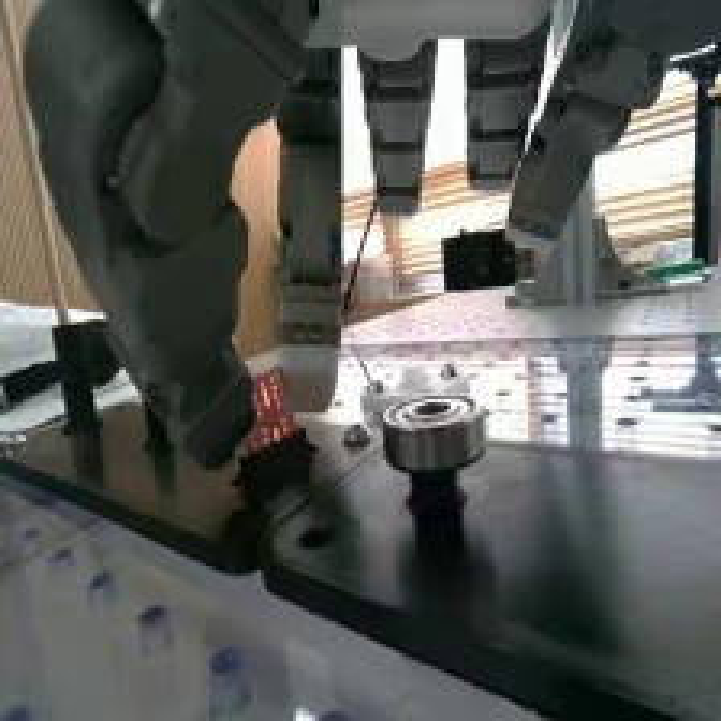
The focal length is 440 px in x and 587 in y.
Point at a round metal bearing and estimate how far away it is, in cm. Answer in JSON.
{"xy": [432, 432], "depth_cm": 9.5}
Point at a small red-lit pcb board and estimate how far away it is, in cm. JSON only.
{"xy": [275, 410], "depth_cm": 14.4}
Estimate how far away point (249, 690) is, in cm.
7.3
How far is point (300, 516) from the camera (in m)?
0.109
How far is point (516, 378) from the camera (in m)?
0.220
